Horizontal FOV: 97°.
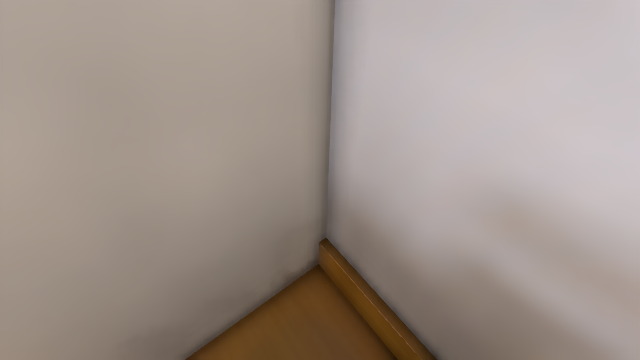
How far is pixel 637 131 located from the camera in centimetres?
13.1

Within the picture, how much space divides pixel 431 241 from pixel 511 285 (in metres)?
0.074

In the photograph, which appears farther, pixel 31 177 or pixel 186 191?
pixel 186 191

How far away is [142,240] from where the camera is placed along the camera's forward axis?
266 mm

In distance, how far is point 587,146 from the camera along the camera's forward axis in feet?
0.489

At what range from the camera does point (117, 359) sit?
1.143ft

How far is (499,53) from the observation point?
0.162 metres

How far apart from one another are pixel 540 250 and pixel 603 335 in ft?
0.212

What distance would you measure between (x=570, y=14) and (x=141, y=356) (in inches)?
20.76

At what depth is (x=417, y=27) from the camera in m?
0.195

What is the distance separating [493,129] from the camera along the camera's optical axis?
184 millimetres

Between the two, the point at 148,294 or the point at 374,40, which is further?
the point at 148,294

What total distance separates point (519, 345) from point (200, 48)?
0.356 meters

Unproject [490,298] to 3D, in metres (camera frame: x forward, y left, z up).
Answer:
(0.255, -0.152, -0.106)

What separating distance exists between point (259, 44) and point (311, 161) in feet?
0.526

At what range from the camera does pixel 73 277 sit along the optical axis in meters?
0.244

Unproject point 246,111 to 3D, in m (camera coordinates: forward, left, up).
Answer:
(0.254, 0.065, 0.061)

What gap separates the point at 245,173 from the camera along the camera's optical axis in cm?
29.8

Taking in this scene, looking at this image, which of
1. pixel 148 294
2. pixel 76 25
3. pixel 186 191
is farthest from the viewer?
pixel 148 294

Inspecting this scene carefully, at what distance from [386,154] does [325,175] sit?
13.0 centimetres

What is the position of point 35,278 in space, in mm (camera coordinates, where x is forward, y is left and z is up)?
(223, 222, -77)

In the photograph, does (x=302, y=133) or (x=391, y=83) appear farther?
(x=302, y=133)

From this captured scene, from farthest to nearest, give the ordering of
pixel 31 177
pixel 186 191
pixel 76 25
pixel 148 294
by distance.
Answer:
pixel 148 294, pixel 186 191, pixel 31 177, pixel 76 25
